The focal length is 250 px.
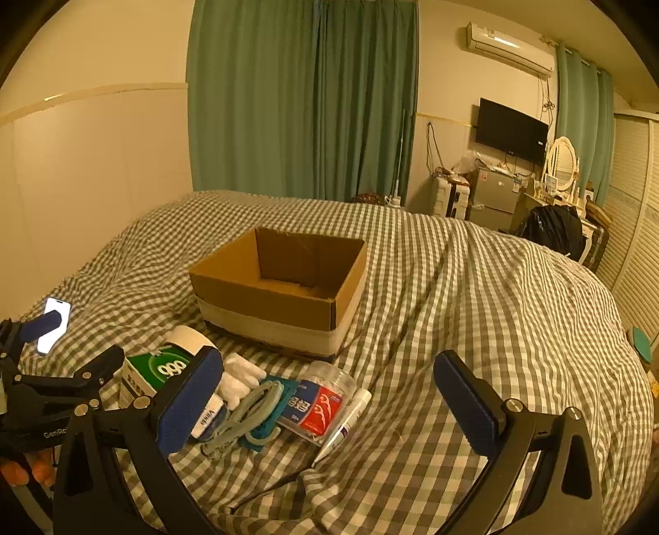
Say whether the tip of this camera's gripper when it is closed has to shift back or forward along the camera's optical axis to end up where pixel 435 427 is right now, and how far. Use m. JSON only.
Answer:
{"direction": "forward", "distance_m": 0.035}

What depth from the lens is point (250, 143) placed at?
1.244 meters

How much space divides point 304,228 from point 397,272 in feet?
0.915

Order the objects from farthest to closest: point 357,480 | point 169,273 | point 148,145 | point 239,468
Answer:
1. point 148,145
2. point 169,273
3. point 239,468
4. point 357,480

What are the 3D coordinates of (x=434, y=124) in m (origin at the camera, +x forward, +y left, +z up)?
(1.791, -0.922, 1.325)

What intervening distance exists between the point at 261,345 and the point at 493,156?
2.374 m

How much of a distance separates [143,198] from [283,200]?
1.641 ft

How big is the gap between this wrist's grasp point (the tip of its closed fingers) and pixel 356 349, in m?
0.217

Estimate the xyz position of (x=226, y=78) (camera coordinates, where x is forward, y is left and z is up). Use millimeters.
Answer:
(883, 500, 964)

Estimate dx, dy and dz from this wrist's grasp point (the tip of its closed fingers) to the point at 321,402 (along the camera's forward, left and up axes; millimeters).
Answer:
(105, 9, -92)

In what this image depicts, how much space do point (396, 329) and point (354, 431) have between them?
175 millimetres

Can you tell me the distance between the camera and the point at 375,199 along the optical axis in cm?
227.5

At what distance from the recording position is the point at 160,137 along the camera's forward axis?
651mm

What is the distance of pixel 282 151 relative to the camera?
1.615 meters

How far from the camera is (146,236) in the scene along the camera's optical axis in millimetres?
535

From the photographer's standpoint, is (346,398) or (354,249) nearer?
(346,398)

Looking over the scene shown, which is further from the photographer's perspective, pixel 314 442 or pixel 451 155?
pixel 451 155

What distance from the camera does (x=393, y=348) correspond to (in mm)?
343

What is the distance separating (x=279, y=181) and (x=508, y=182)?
1.738 meters

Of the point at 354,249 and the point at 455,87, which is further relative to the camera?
the point at 455,87

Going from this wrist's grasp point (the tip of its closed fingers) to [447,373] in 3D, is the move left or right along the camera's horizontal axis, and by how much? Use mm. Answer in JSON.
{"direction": "right", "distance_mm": 46}

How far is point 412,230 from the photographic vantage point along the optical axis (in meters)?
0.635

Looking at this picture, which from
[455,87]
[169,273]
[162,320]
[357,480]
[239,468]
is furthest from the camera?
[455,87]

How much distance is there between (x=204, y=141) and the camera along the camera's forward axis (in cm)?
91.7

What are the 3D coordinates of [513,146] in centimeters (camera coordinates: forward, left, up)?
(157.1, -161.8, 113.8)

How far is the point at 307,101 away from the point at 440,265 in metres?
2.031

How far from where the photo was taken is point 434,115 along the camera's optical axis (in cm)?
175.7
